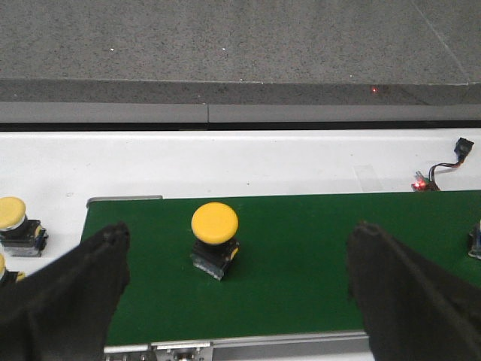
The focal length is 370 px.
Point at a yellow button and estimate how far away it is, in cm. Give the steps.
Location: (214, 219)
Endpoints: (192, 223), (237, 223)
Apparent size = 237 - 192 = 45 px
Real size ≈ 3.9 cm
Distance = focal length × real size / apparent size = 370 × 3.9 / 45 = 32.1 cm
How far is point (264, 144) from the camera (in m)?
0.562
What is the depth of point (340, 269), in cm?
36.1
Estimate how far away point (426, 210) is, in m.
0.410
